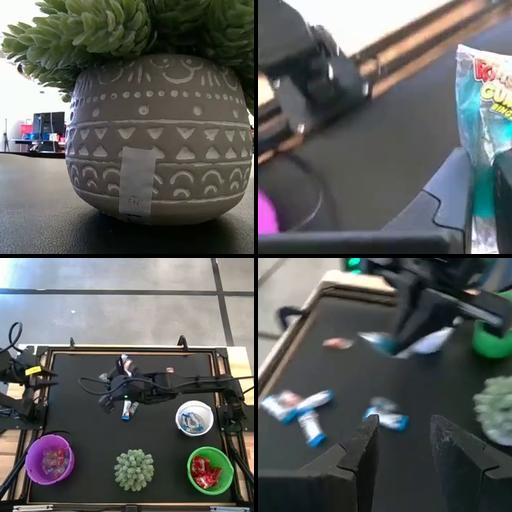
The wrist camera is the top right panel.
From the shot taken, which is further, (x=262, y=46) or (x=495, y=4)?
(x=495, y=4)

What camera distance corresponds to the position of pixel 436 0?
0.61m

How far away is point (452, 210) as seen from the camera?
6.5cm

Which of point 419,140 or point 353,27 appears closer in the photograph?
point 419,140

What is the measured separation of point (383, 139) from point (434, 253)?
0.45 m

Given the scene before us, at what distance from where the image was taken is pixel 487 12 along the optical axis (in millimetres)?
564

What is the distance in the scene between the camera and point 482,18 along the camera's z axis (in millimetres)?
565

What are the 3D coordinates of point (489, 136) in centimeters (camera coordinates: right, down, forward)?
(3.1, 0.3, 9.7)

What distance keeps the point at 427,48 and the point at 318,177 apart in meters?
0.26

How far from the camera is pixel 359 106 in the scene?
0.53 m

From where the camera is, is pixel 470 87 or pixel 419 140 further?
pixel 419 140

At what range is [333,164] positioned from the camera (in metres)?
0.48

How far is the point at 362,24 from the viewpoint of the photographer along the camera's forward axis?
2.068 ft

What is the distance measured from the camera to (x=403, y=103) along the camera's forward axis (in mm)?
510

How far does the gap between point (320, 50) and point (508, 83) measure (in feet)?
1.22

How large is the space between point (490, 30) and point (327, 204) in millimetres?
376

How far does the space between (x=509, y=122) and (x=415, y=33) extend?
510 millimetres

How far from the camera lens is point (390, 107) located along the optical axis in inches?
20.19

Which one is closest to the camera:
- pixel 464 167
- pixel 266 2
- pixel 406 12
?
pixel 464 167

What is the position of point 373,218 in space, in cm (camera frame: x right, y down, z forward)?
(-1.1, 11.1, 42.9)

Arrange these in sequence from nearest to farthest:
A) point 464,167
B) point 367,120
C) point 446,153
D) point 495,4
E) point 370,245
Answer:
point 370,245
point 464,167
point 446,153
point 367,120
point 495,4

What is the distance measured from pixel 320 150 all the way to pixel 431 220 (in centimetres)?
45.0

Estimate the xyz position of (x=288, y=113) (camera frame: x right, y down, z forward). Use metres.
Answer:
(-0.137, -0.021, 0.529)
